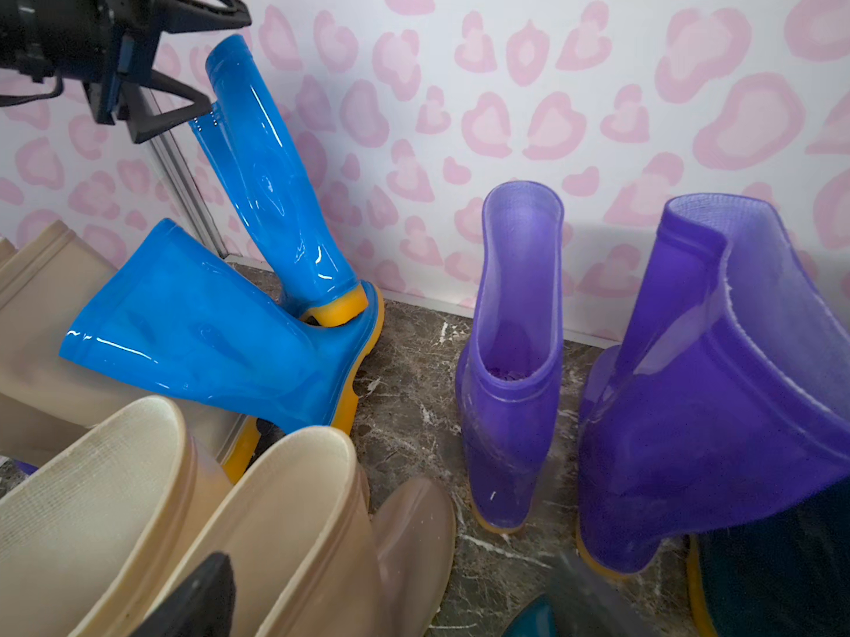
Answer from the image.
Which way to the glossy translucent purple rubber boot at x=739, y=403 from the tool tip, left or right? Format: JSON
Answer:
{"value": "right"}
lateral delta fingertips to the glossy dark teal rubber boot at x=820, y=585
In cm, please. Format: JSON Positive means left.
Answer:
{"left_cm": -23.4}
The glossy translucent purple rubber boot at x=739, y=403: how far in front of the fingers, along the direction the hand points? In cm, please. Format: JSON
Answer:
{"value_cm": 8.0}
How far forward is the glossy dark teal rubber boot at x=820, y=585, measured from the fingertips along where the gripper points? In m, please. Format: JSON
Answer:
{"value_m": 0.076}
